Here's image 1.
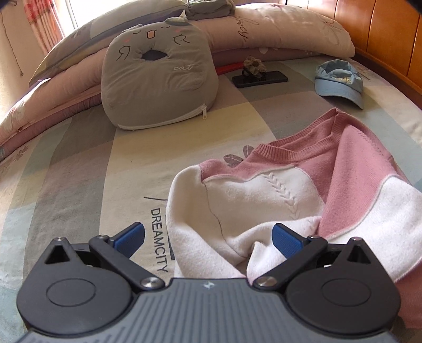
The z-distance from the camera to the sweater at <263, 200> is 10.0 inches.
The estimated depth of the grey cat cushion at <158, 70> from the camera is 16.4 inches.
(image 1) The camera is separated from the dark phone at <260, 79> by 20.1 inches.
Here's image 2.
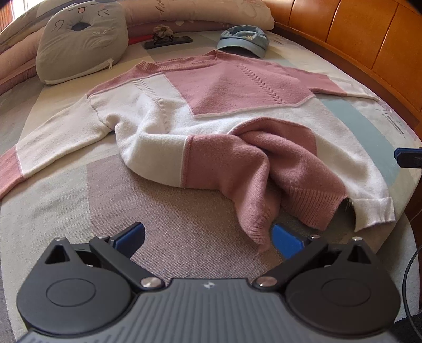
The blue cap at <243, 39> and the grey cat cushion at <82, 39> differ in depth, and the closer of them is the grey cat cushion.
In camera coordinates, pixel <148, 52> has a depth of 19.4 inches.
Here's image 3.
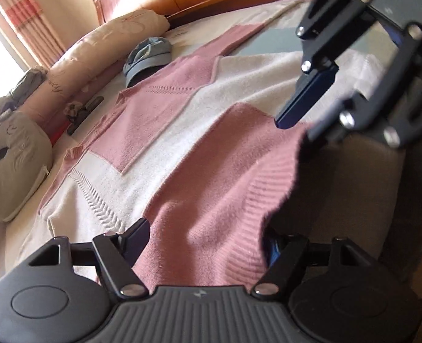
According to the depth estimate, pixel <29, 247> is 12.1 inches from the camera.
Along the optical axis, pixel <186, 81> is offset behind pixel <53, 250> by 12.4 inches.
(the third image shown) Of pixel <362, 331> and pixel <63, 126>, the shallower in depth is pixel <362, 331>.
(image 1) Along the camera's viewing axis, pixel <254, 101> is 17.7 inches out.
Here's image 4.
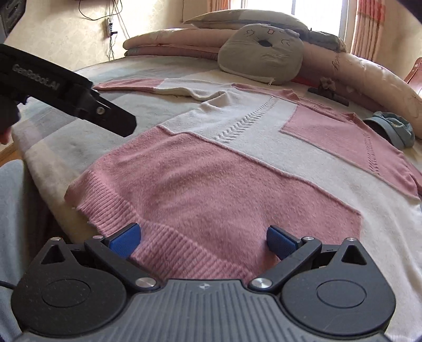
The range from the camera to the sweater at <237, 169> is 8.3 inches.
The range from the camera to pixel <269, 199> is 7.1 inches.
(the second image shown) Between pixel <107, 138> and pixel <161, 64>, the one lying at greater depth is pixel <161, 64>.
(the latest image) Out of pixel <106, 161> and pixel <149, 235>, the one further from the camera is pixel <106, 161>.
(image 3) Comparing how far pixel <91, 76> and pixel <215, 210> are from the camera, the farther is pixel <91, 76>.
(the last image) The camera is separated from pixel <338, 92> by 24.9 inches.
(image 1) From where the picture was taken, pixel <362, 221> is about 6.9 inches away.
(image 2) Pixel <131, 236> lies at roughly 4.6 inches from the camera.
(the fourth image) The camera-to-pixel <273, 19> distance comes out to 25.9 inches.
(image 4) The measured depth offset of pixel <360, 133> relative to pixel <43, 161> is 4.1 inches.
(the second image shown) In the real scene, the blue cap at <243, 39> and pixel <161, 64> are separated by 11.4 inches, point to point.
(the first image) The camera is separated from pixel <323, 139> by 12.3 inches.
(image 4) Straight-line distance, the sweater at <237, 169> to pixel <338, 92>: 30.7 inches.
